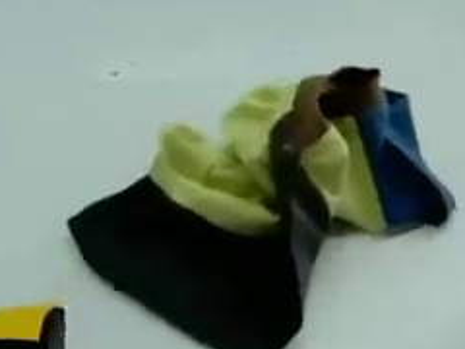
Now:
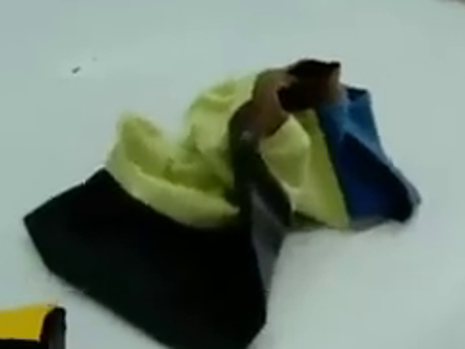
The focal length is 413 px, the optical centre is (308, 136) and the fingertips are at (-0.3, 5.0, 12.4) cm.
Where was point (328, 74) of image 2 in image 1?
[368, 80]
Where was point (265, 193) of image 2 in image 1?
[304, 203]
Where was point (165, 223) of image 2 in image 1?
[207, 229]
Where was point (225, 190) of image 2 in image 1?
[266, 199]
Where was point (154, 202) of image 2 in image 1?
[196, 207]
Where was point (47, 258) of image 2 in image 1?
[91, 261]
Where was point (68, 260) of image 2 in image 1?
[112, 264]
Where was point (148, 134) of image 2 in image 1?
[190, 141]
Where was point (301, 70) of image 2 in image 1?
[341, 78]
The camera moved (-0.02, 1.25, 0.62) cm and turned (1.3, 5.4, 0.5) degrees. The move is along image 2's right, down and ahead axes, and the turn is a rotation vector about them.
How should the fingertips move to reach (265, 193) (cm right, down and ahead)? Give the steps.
In image 1: (304, 203)
Lens distortion: small
Corrected for the turn = (304, 203) rotated by (-1.3, -5.4, -0.5) degrees = (265, 213)
Shift in y = 213 − 193 = 20 px
Pixels from centre = 213 − 136 = 77 px
Depth = (focal length × move down − pixels from centre × move ahead) / shift = (413 × 1.25 − 77 × 0.62) / 20 = (516.25 − 47.74) / 20 = 468.51 / 20 = 23.4 cm
Right of the camera = (x − centre x) × depth / focal length = (265 − 308) × 23.4 / 413 = -2.4 cm
Down from the camera = (y − centre y) × depth / focal length = (193 − 136) × 23.4 / 413 = 3.2 cm
Offset = (right, down, depth) − fingertips = (-2.4, 3.2, 23.4) − (-0.3, 5.0, 12.4) = (-2.1, -1.8, 11.0) cm
Between the fingers? no
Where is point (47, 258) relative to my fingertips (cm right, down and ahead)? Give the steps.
In image 1: (91, 261)
Lens distortion: too large to triangulate
Estimated depth ≈ 21.2 cm
Right of the camera ≈ -16.3 cm
Down from the camera ≈ 7.7 cm
Offset = (right, down, depth) − fingertips = (-16.3, 7.7, 21.2) − (-0.3, 5.0, 12.4) = (-16.0, 2.7, 8.8) cm
Between the fingers? no
